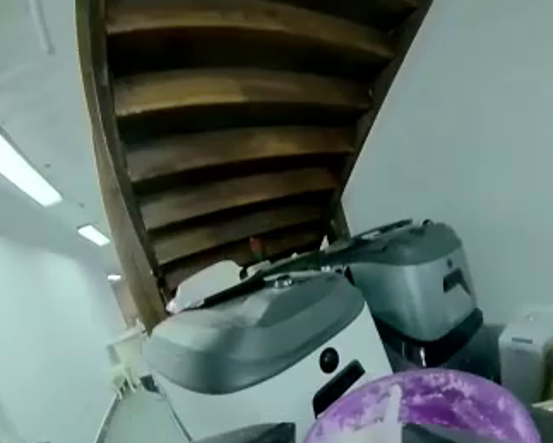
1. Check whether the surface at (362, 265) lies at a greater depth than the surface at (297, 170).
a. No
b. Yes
a
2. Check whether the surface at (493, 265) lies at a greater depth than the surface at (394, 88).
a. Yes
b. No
b
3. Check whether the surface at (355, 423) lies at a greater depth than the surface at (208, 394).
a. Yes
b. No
b
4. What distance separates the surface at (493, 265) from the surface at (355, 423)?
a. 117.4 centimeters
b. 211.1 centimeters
a
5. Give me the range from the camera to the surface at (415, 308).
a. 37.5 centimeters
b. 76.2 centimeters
b
